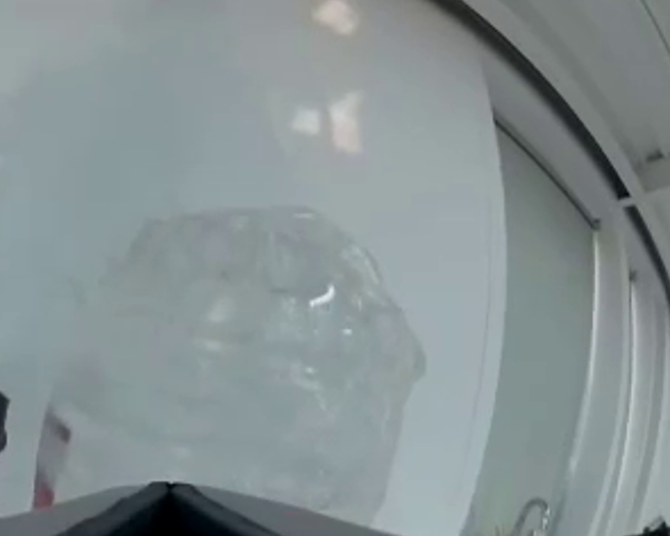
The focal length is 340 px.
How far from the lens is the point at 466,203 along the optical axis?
1.02 meters

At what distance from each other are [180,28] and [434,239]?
2.496 ft

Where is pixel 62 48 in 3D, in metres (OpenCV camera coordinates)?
(-0.482, -0.471, 0.483)

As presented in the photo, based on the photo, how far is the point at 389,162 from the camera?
873 millimetres

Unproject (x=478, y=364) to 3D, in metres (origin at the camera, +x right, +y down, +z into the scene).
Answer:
(0.383, 0.237, 0.929)

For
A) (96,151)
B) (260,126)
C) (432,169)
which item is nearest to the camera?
(96,151)

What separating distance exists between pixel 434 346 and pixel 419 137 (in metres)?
0.53

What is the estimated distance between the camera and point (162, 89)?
585 millimetres

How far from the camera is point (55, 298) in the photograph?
0.41 metres

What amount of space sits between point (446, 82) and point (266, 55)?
2.110 ft

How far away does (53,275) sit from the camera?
0.41 metres

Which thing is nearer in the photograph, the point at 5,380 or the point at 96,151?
the point at 5,380

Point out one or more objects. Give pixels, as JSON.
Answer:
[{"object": "bottle", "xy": [241, 346]}]

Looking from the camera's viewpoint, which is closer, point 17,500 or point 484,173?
point 17,500

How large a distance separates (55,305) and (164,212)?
0.25 m

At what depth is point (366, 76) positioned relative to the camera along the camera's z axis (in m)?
0.91

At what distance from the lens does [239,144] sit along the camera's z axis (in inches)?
25.64

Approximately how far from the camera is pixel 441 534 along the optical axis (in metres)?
0.77
